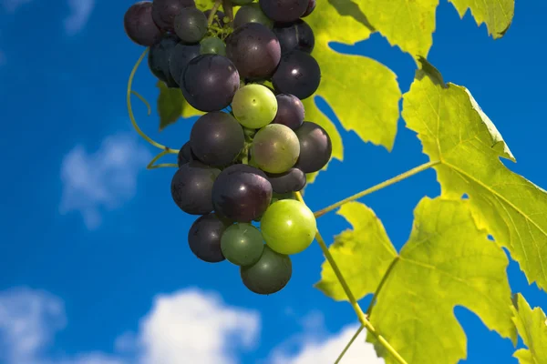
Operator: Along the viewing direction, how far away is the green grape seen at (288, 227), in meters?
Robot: I'd say 0.26 meters.
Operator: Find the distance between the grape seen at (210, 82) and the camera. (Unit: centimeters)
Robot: Looks like 26 centimeters.
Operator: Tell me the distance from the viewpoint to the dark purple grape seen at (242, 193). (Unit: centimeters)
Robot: Depth: 26 centimeters.
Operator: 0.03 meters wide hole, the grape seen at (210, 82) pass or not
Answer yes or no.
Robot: Yes.
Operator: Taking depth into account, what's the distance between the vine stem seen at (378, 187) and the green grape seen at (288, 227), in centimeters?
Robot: Approximately 7 centimeters.
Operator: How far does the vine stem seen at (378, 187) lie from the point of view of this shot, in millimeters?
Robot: Around 323 millimeters.
